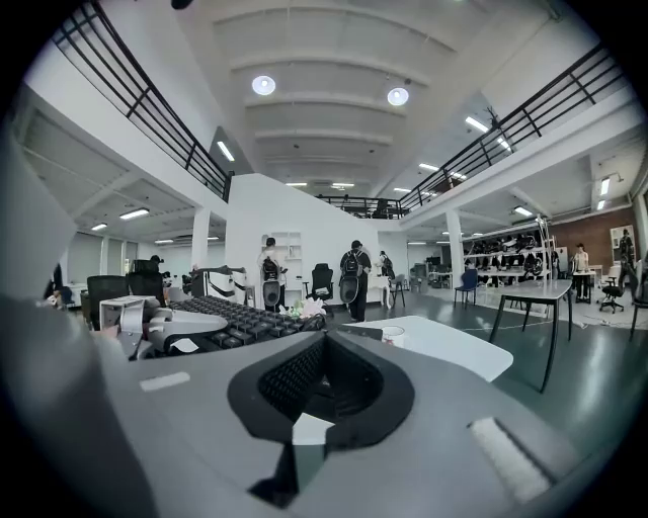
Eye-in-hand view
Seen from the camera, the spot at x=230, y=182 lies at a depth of 11.6 ft.
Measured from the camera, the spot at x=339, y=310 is 11.1 ft away.
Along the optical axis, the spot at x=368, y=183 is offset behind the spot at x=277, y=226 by 12.5 ft.
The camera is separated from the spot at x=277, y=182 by 11.8 ft.
